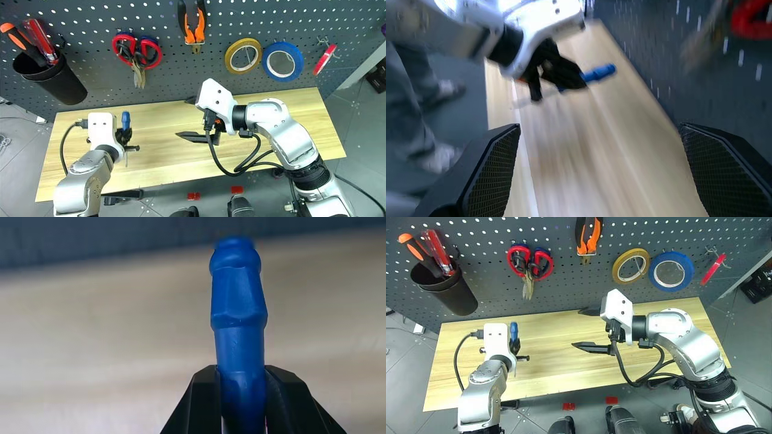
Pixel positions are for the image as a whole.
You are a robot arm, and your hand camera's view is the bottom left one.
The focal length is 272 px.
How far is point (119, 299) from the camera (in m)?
0.231
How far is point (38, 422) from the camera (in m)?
0.198
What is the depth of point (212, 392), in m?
0.077
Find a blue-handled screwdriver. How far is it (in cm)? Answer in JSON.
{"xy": [238, 355], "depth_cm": 8.8}
